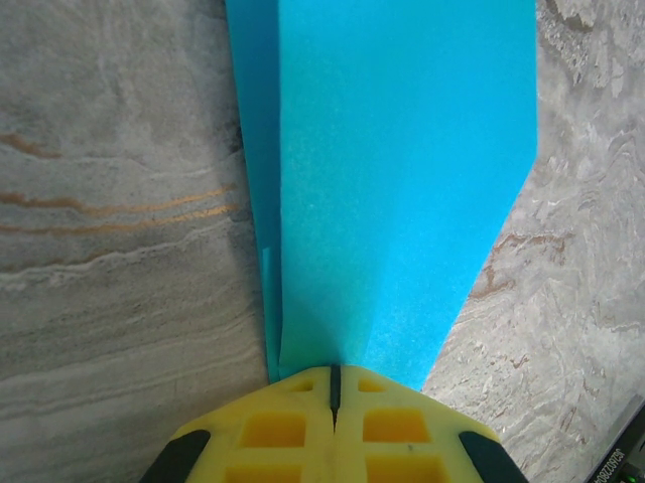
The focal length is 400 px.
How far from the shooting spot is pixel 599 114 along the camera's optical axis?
15.3 centimetres

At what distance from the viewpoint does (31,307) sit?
0.06 metres

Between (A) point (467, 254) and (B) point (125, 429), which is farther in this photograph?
(A) point (467, 254)

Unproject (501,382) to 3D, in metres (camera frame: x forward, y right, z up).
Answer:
(0.152, 0.067, -0.055)

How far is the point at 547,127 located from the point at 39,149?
0.459ft

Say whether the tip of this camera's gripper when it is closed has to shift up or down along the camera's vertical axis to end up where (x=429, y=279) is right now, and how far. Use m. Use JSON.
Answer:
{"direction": "up", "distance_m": 0.025}

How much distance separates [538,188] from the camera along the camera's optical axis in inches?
5.37

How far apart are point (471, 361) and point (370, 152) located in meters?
0.09

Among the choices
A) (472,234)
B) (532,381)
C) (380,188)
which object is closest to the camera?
(380,188)

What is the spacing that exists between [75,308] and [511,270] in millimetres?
129

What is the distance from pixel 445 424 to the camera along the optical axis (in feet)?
0.21

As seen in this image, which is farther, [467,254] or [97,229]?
[467,254]

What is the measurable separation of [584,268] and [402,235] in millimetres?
132

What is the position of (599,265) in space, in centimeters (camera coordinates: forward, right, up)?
(19.0, 13.2, -1.1)

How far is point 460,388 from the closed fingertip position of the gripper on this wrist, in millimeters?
62

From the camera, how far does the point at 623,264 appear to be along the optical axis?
21.2cm

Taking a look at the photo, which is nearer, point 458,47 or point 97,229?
point 97,229

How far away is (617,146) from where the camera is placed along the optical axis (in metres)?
0.17

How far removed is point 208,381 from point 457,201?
0.241 ft

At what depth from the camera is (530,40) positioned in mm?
104

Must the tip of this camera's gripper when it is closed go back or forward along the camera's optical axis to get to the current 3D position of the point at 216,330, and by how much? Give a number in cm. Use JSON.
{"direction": "back", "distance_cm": 1.9}

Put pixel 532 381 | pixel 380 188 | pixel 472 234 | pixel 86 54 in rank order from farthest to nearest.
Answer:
1. pixel 532 381
2. pixel 472 234
3. pixel 380 188
4. pixel 86 54

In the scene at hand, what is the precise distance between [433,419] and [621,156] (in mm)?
174

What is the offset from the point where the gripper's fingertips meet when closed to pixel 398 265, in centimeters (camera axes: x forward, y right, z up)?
(0.1, 1.6, 3.0)

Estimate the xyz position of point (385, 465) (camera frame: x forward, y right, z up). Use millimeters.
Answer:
(57, 8, -33)

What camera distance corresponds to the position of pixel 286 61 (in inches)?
2.58

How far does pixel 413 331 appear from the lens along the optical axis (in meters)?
0.10
